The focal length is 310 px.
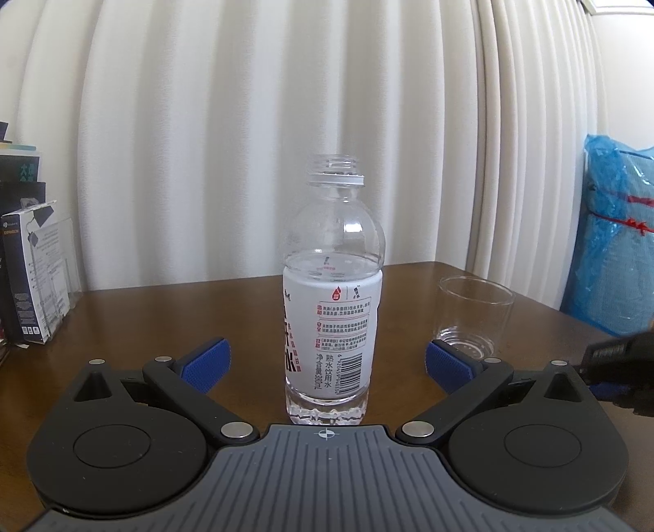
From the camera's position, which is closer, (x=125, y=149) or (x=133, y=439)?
(x=133, y=439)

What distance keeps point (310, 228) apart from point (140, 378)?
0.357 ft

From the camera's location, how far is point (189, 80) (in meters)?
0.392

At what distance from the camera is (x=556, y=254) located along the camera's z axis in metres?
0.930

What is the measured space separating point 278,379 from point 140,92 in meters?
0.465

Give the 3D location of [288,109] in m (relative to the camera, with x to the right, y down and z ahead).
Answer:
(-0.065, -0.282, 0.494)

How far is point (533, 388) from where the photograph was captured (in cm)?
6.9

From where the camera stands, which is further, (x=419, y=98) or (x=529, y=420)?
(x=419, y=98)

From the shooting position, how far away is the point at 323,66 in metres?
0.485

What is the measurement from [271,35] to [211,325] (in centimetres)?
48.6

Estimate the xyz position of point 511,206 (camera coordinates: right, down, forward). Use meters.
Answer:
(0.472, -0.156, 0.665)

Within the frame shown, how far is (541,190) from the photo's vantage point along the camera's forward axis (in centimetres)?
78.6

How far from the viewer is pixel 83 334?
10.68 inches

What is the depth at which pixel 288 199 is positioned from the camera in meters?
0.544

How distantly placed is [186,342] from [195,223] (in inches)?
9.50

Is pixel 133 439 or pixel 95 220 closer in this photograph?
pixel 133 439

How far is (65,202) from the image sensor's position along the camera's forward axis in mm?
350

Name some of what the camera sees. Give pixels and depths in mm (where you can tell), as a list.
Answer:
- white curtain (245,122): 455 mm
- brown table (164,322): 330 mm
- empty clear glass (474,314)
- clear water bottle (332,294)
